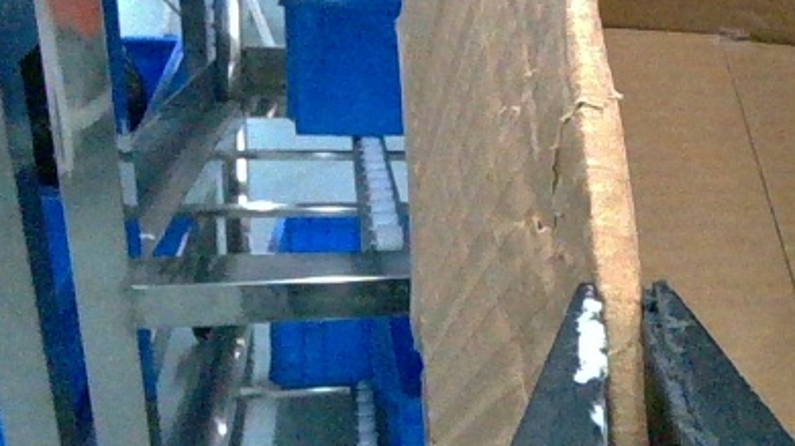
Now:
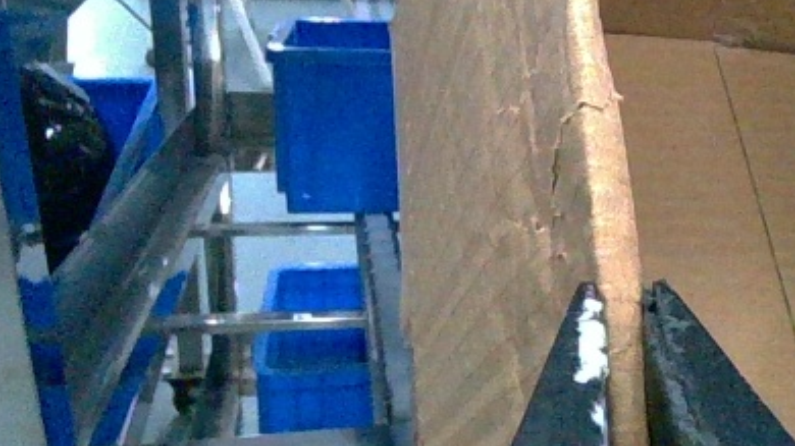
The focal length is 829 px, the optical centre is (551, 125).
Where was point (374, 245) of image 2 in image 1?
[368, 164]
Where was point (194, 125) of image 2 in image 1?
[215, 74]
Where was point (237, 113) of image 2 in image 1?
[251, 66]
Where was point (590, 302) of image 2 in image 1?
on the gripper
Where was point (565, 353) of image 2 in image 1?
on the gripper
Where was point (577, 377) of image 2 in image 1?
on the gripper
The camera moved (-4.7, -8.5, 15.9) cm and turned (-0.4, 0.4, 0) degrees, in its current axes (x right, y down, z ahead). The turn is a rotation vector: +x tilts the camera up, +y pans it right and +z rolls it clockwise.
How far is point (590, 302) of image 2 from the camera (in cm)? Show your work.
In image 1: it moves with the camera, so can't triangulate
Depth ≈ 8.8 cm
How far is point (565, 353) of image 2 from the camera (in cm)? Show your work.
In image 1: it moves with the camera, so can't triangulate
Depth ≈ 8.2 cm
